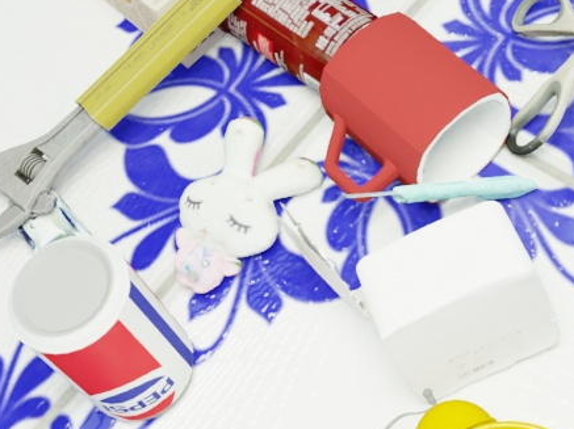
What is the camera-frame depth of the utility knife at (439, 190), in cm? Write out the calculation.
Opposite edges: (343, 195), (536, 188)
Physical size parallel to the image plane ≈ 12.0 cm
Size in the image = sqrt((536 - 343)^2 + (195 - 188)^2) = 193 px
Focal length ≈ 1210 px
Depth = focal length * physical size / size in the image = 1210 * 12.0 / 193 = 75.2 cm
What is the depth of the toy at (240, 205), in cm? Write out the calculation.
Opposite edges: (298, 158), (202, 294)
Physical size parallel to the image plane ≈ 11.0 cm
Size in the image = sqrt((298 - 202)^2 + (294 - 158)^2) = 166 px
Depth = focal length * physical size / size in the image = 1210 * 11.0 / 166 = 80.2 cm
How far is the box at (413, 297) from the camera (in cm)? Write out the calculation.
Opposite edges: (288, 247), (525, 247)
Physical size parallel to the image plane ≈ 14.1 cm
Size in the image = 525 - 288 = 237 px
Depth = focal length * physical size / size in the image = 1210 * 14.1 / 237 = 72.0 cm
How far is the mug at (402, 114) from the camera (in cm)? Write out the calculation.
Opposite edges: (321, 103), (508, 103)
Physical size parallel to the image plane ≈ 12.2 cm
Size in the image = 508 - 321 = 187 px
Depth = focal length * physical size / size in the image = 1210 * 12.2 / 187 = 78.9 cm
